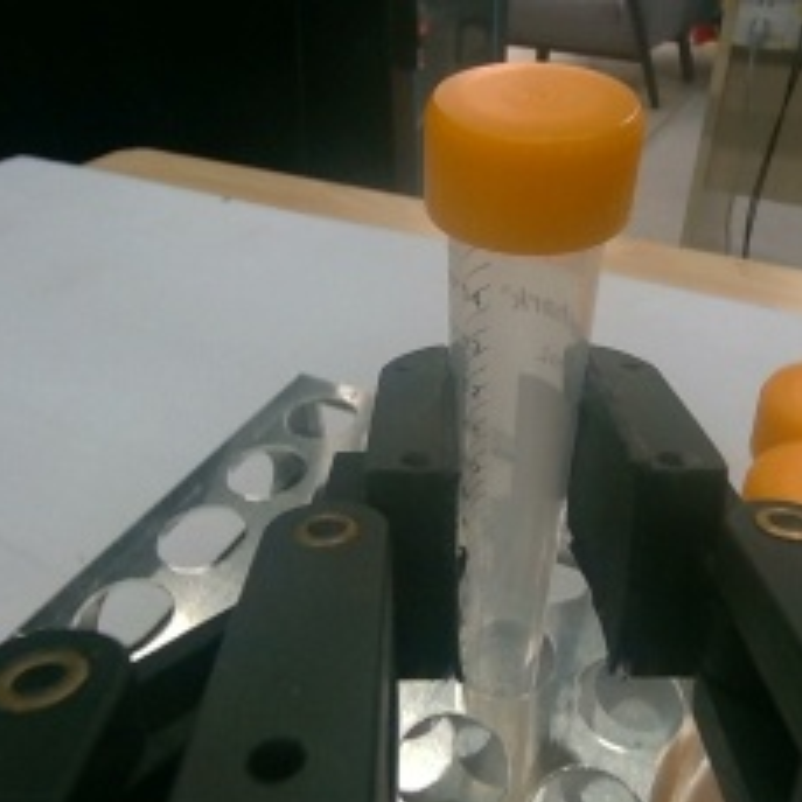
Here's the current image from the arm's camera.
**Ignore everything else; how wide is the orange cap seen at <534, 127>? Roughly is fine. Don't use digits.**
two centimetres

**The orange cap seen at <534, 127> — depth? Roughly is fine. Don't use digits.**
six centimetres

